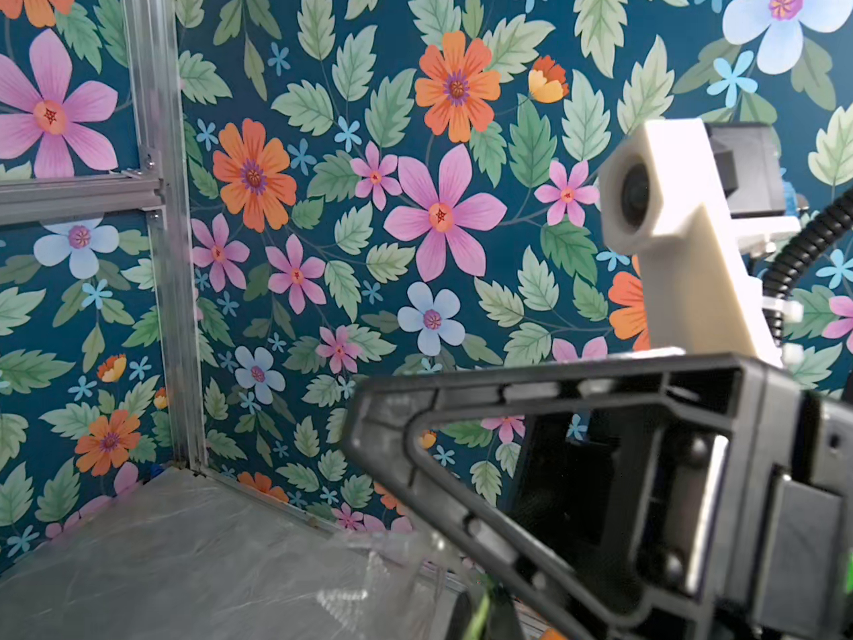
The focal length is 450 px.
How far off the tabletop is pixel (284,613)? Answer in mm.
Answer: 0 mm
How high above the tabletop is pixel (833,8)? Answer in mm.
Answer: 691 mm
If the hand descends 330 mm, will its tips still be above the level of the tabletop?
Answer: yes
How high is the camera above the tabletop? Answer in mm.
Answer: 563 mm
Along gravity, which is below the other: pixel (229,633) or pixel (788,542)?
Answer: pixel (229,633)
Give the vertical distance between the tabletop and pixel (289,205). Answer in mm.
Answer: 422 mm
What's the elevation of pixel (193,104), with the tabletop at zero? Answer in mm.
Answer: 497 mm
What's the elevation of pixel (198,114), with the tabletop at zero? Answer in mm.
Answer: 488 mm
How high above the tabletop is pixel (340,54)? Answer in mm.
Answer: 582 mm
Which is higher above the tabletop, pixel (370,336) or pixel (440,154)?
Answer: pixel (440,154)
